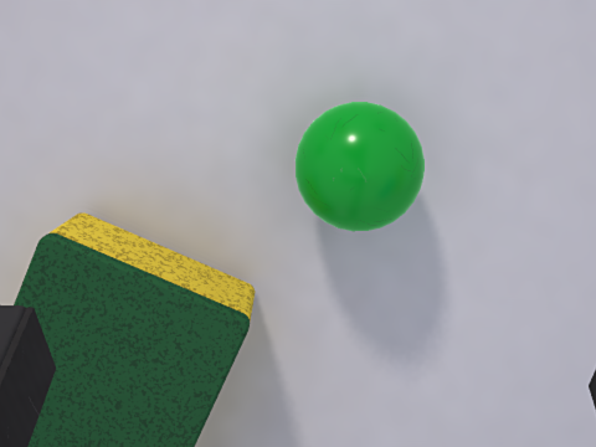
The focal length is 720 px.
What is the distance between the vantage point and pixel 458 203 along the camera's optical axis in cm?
26.3

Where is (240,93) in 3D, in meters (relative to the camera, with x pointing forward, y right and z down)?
(0.254, -0.020, -0.046)

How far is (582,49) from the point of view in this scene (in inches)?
9.91

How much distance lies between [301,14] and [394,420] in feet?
0.515

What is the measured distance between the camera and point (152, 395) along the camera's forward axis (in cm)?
23.4

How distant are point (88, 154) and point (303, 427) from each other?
132mm

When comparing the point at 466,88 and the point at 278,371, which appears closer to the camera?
the point at 466,88

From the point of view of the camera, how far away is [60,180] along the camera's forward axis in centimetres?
26.0

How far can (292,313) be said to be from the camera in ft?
0.889

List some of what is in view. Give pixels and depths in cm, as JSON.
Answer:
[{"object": "sponge", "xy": [130, 337], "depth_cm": 23.0}, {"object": "ball", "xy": [359, 167], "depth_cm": 21.7}]

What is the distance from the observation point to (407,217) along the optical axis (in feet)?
0.865

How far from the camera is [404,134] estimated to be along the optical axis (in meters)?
0.223

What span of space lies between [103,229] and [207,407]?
0.236 feet

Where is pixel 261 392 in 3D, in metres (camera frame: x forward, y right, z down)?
(0.278, -0.014, 0.065)

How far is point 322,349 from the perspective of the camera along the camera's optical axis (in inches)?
10.79

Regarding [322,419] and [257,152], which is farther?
[322,419]

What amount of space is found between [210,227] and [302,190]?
0.048 metres
